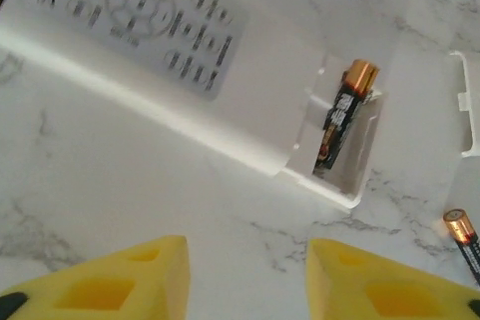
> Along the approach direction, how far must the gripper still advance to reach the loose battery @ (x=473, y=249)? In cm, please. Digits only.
6.6
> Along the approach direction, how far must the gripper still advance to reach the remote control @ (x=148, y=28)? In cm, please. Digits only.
4.8
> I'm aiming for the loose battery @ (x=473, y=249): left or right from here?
right
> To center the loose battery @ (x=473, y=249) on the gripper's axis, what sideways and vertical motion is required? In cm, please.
10.6 right / 6.4 down
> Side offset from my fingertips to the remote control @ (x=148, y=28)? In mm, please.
31 left
